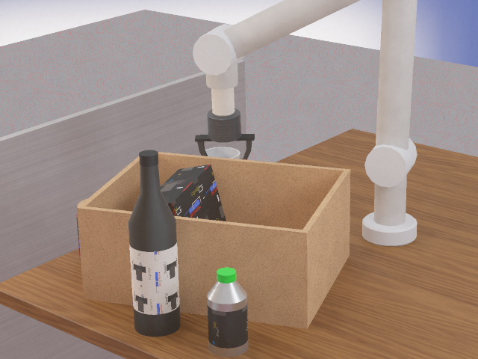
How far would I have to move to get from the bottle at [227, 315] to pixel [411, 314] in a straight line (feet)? 1.1 ft
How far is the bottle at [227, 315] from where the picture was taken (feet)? 5.9 ft
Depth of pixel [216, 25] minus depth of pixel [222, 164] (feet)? 18.7 ft
